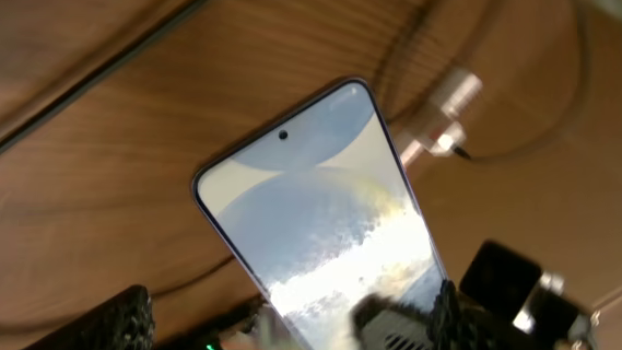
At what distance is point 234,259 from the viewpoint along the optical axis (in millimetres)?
414

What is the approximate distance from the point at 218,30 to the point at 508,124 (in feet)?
2.596

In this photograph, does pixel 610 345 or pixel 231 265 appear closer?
pixel 231 265

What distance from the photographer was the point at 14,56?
12.1cm

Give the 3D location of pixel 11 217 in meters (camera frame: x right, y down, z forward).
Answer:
(-0.146, 0.020, 0.166)

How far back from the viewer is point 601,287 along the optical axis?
72.1 cm

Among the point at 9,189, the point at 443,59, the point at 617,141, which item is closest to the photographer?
the point at 9,189

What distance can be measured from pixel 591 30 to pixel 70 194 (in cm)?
92.1

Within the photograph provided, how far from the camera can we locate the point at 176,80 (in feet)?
0.577

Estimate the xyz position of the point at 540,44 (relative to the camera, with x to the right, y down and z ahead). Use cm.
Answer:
(44.6, -25.4, 70.3)

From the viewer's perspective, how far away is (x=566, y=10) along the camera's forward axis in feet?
2.121

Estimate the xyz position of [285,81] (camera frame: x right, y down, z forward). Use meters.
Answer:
(-0.017, -0.063, 0.239)

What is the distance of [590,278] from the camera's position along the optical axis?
72.8 centimetres

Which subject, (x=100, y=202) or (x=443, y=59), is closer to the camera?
(x=100, y=202)

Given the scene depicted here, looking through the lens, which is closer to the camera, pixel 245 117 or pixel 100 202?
pixel 100 202

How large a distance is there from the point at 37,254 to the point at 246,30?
0.172 m

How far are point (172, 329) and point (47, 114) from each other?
0.382 metres

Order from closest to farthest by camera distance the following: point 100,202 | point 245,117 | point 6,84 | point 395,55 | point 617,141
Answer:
point 6,84, point 100,202, point 245,117, point 395,55, point 617,141

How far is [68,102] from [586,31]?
2.985 feet

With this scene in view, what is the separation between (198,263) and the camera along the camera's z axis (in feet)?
1.165

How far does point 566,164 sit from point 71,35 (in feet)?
2.861

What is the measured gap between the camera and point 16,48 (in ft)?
0.392

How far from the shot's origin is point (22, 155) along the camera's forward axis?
148 millimetres
